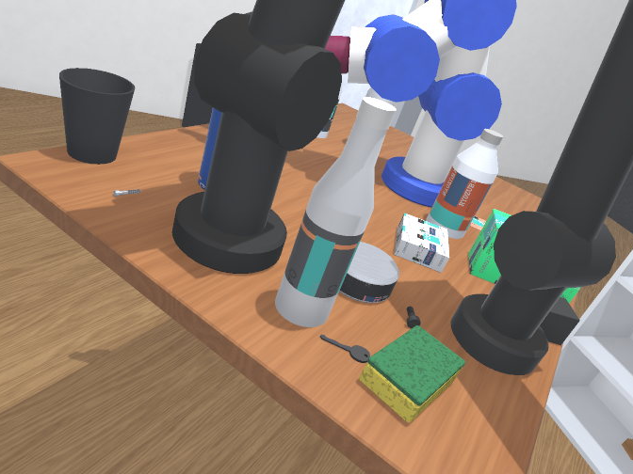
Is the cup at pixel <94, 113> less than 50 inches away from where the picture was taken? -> Yes.
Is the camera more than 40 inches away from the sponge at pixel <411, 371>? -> No.
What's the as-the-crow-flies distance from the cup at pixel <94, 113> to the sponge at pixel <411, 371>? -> They're about 19.0 inches apart.
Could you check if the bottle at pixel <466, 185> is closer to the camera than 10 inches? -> No.
